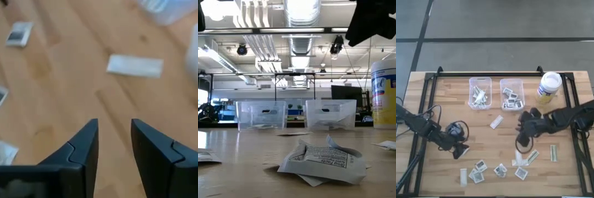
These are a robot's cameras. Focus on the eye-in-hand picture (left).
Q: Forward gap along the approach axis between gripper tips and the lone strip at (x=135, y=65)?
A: Depth-wise, along the approach, the lone strip at (x=135, y=65) lies in front of the fingers by 21.0 centimetres.
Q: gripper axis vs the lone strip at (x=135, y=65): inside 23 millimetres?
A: No
